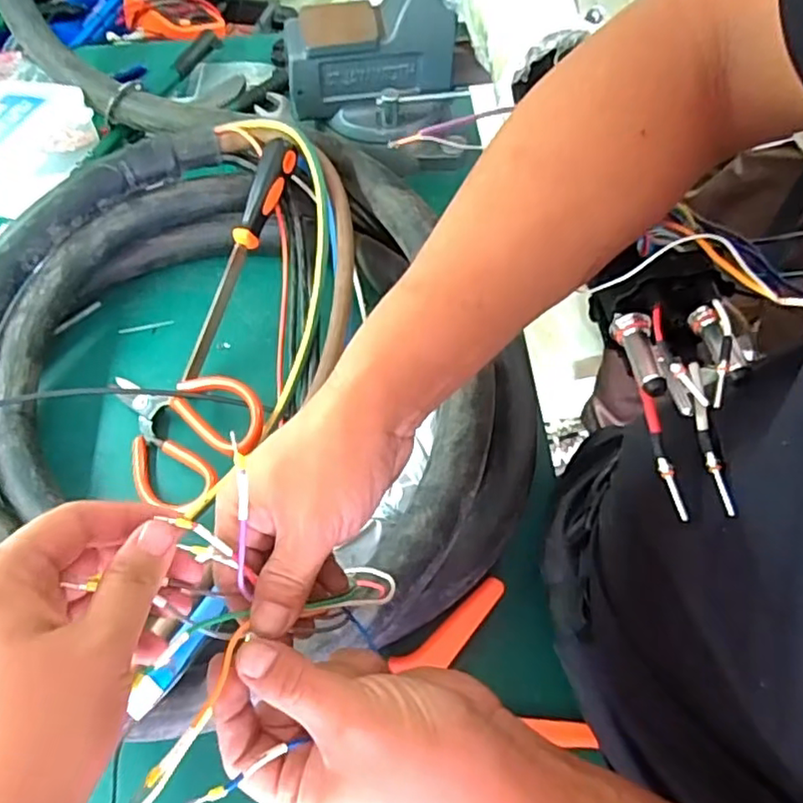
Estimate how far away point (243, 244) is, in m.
0.562
